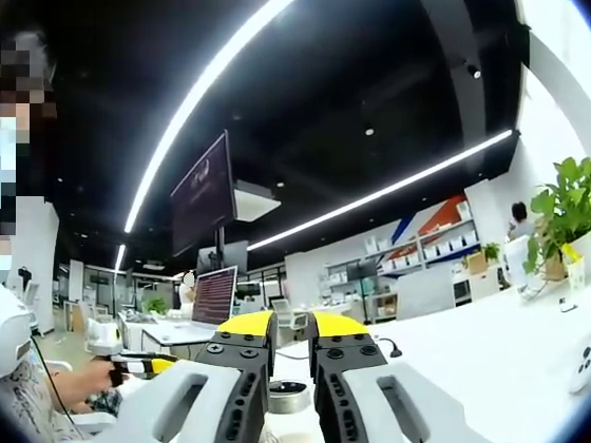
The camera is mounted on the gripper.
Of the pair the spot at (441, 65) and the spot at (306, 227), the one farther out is the spot at (306, 227).
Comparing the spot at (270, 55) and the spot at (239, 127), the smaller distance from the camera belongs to the spot at (270, 55).
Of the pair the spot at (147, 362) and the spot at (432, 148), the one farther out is the spot at (432, 148).
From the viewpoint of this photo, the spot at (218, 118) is 7 ft away.
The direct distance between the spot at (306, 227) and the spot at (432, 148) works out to 10 ft.
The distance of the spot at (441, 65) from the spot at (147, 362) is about 10 ft.
